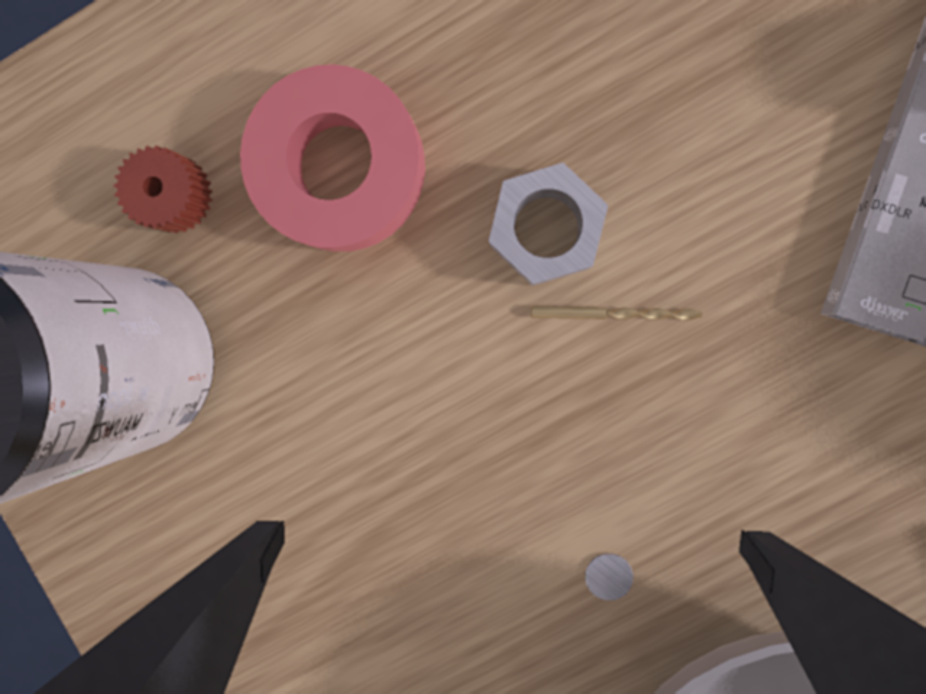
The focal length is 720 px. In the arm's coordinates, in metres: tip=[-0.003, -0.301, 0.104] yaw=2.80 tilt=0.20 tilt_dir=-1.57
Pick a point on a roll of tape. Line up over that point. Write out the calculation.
Roll of tape: pixel (290, 138)
Spot straight below the gripper: (513, 428)
Offset right in the image ~ -0.084 m
Offset up in the image ~ 0.108 m
Image right, in the arm's axes = (cos(yaw), sin(yaw)) = (cos(2.80), sin(2.80)) = (-0.942, 0.335)
Image up, in the arm's axes = (-sin(yaw), cos(yaw)) = (-0.335, -0.942)
Move = offset right * image right + offset up * image up = -0.084 * (-0.942, 0.335) + 0.108 * (-0.335, -0.942) = (0.043, -0.130) m
Goal = tip + move = (-0.003, -0.301) + (0.043, -0.130) = (0.040, -0.431) m
Length of the move = sqrt(0.043**2 + (-0.130)**2) = 0.137 m
Lined up to begin with (within 0.02 m)? 0.137 >= 0.02, so no
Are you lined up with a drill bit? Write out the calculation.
Drill bit: pixel (617, 313)
Spot straight below the gripper: (513, 428)
Offset right in the image ~ 0.039 m
Offset up in the image ~ 0.046 m
Image right, in the arm's axes = (cos(yaw), sin(yaw)) = (cos(2.80), sin(2.80)) = (-0.942, 0.335)
Image up, in the arm's axes = (-sin(yaw), cos(yaw)) = (-0.335, -0.942)
Move = offset right * image right + offset up * image up = 0.039 * (-0.942, 0.335) + 0.046 * (-0.335, -0.942) = (-0.052, -0.030) m
Goal = tip + move = (-0.003, -0.301) + (-0.052, -0.030) = (-0.055, -0.331) m
Length of the move = sqrt((-0.052)**2 + (-0.030)**2) = 0.060 m
Lined up (within 0.02 m)? 0.060 >= 0.02, so no
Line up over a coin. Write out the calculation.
Coin: pixel (609, 576)
Spot straight below the gripper: (513, 428)
Offset right in the image ~ 0.039 m
Offset up in the image ~ -0.057 m
Image right, in the arm's axes = (cos(yaw), sin(yaw)) = (cos(2.80), sin(2.80)) = (-0.942, 0.335)
Image up, in the arm's axes = (-sin(yaw), cos(yaw)) = (-0.335, -0.942)
Move = offset right * image right + offset up * image up = 0.039 * (-0.942, 0.335) + (-0.057) * (-0.335, -0.942) = (-0.018, 0.067) m
Goal = tip + move = (-0.003, -0.301) + (-0.018, 0.067) = (-0.021, -0.234) m
Length of the move = sqrt((-0.018)**2 + 0.067**2) = 0.069 m
Lined up to begin with (within 0.02 m)? 0.069 >= 0.02, so no
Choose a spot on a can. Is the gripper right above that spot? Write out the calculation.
Can: pixel (91, 367)
Spot straight below the gripper: (513, 428)
Offset right in the image ~ -0.120 m
Offset up in the image ~ 0.026 m
Image right, in the arm's axes = (cos(yaw), sin(yaw)) = (cos(2.80), sin(2.80)) = (-0.942, 0.335)
Image up, in the arm's axes = (-sin(yaw), cos(yaw)) = (-0.335, -0.942)
Move = offset right * image right + offset up * image up = -0.120 * (-0.942, 0.335) + 0.026 * (-0.335, -0.942) = (0.104, -0.065) m
Goal = tip + move = (-0.003, -0.301) + (0.104, -0.065) = (0.101, -0.366) m
Length of the move = sqrt(0.104**2 + (-0.065)**2) = 0.123 m
Lined up (within 0.02 m)? 0.123 >= 0.02, so no
